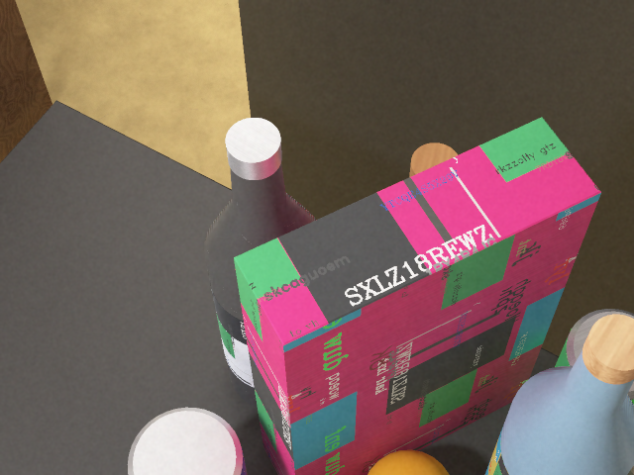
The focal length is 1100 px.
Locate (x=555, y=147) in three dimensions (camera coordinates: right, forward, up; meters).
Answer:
(0.131, 0.605, 0.049)

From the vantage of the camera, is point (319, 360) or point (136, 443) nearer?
point (319, 360)

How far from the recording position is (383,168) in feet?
4.478

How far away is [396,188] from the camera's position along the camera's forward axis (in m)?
0.593

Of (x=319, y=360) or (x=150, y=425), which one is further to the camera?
(x=150, y=425)

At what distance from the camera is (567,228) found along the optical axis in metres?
0.608

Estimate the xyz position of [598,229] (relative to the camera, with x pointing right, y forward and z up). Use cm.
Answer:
(31.2, 122.1, 0.9)

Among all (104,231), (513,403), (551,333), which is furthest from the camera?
(551,333)

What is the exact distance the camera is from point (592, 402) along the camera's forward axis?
1.849 feet

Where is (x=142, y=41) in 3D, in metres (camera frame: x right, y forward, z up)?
(-0.313, 1.973, 0.352)

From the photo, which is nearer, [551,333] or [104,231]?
[104,231]

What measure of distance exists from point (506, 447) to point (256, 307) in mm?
181

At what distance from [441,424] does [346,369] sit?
200mm

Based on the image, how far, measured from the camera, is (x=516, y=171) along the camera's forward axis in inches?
23.53

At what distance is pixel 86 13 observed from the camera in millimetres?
2007

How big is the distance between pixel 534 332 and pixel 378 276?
201 millimetres

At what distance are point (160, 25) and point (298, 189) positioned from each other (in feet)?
2.025

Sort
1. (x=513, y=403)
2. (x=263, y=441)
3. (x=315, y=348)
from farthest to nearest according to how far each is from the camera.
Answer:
1. (x=263, y=441)
2. (x=513, y=403)
3. (x=315, y=348)

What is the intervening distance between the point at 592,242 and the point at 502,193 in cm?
69.1

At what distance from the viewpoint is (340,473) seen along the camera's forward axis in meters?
0.768

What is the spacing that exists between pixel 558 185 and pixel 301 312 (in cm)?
15.7

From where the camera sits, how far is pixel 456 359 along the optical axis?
69.4 centimetres

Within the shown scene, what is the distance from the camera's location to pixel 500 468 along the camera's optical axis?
0.670 m
